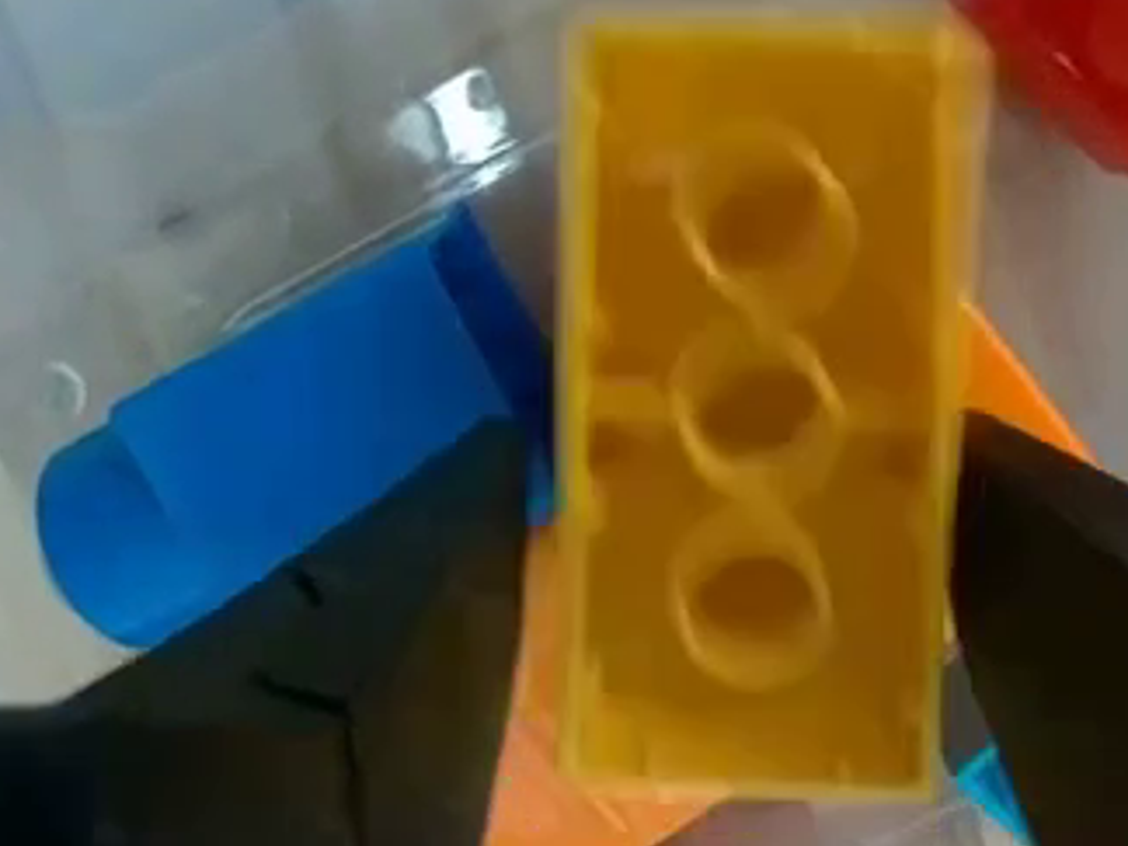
**How wide do my fingers need to spread to hold the yellow brick?
[a] 31 mm
[b] 14 mm**
[a]

**Give the true size of the yellow brick along its longest axis.
[a] 64 mm
[b] 101 mm
[c] 250 mm
[d] 159 mm**
[a]

